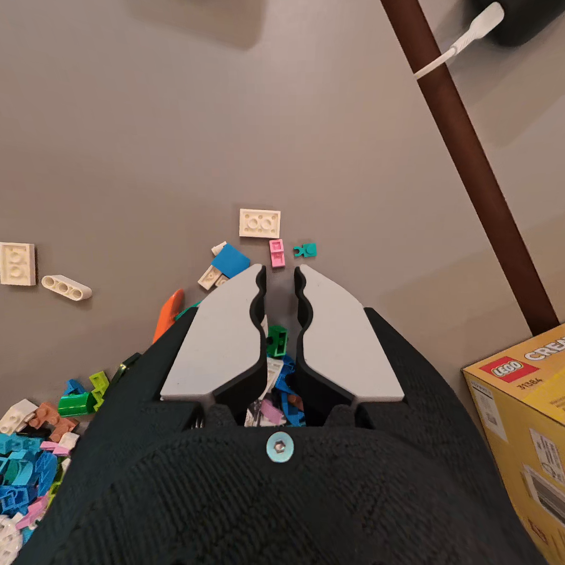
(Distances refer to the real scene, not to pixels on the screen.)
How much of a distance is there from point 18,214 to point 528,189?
0.31 meters

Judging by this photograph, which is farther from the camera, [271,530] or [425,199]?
[425,199]

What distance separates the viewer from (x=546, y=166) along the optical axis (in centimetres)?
15.3

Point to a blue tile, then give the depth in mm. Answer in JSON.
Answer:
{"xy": [229, 260], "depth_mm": 140}

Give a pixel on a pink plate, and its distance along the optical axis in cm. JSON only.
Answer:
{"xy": [277, 253], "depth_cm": 14.6}

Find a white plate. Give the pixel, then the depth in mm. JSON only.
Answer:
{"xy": [259, 223], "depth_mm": 143}

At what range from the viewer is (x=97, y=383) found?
5.74 inches

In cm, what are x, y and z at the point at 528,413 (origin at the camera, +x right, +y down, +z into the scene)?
(12.7, 6.7, 12.2)

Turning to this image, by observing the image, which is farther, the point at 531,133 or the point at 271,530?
the point at 531,133

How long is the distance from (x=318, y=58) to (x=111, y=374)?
23.0 centimetres

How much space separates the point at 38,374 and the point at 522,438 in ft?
0.95

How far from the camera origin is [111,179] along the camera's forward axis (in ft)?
0.46

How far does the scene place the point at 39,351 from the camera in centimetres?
14.6

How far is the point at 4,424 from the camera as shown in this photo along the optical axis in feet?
0.45

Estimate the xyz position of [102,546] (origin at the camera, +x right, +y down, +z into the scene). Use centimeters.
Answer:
(-2.9, 4.2, 3.8)

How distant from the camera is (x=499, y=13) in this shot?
0.13 metres

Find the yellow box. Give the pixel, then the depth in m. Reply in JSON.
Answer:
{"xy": [519, 428], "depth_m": 0.132}

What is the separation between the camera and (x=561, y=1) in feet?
0.38

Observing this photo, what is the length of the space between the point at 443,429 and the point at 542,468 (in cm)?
14.0

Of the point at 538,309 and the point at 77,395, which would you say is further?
the point at 538,309

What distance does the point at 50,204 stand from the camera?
0.455 feet
